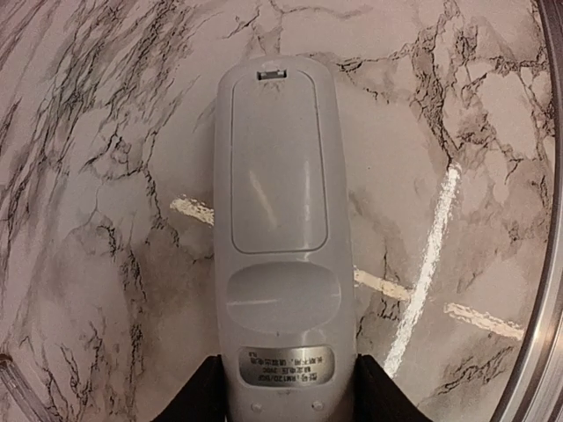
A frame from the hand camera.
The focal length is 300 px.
Query: Which of the surface at 235,265 and the surface at 210,27 is the camera farther from?
Result: the surface at 210,27
Query: please estimate depth for the slim white plastic remote control at pixel 278,220
Report lengths in inches. Round it.
Result: around 3 in
Query: What's the straight distance from the surface at 72,258 over to the smooth white rectangular battery cover at pixel 280,162? Report lengths in inches. Round it.
Result: around 5 in
